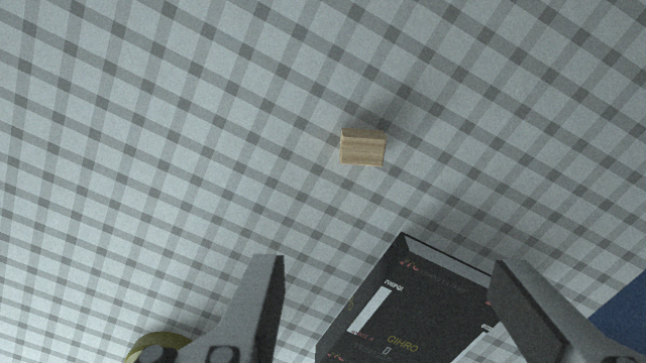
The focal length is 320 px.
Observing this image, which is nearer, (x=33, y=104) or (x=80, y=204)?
(x=33, y=104)

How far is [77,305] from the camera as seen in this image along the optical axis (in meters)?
0.354

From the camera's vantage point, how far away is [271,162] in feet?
0.913

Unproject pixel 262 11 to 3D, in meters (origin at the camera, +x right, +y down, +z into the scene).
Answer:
(-0.043, -0.122, 0.231)

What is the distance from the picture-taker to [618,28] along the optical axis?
8.99 inches

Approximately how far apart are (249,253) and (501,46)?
0.277 metres

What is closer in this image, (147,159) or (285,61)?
(285,61)

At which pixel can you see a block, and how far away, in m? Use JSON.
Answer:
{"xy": [362, 147], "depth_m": 0.246}

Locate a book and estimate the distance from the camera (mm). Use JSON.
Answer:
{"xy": [412, 310], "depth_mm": 301}

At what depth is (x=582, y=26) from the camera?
0.229 meters

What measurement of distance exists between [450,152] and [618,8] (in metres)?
0.145

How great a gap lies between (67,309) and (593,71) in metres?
0.547

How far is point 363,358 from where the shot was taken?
33.0cm

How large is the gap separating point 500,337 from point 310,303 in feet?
0.697

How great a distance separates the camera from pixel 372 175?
0.280 metres

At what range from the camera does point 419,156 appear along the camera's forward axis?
0.272 m

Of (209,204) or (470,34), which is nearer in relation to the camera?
(470,34)

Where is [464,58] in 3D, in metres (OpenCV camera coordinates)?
(0.105, -0.091, 0.240)

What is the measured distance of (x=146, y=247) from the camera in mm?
319
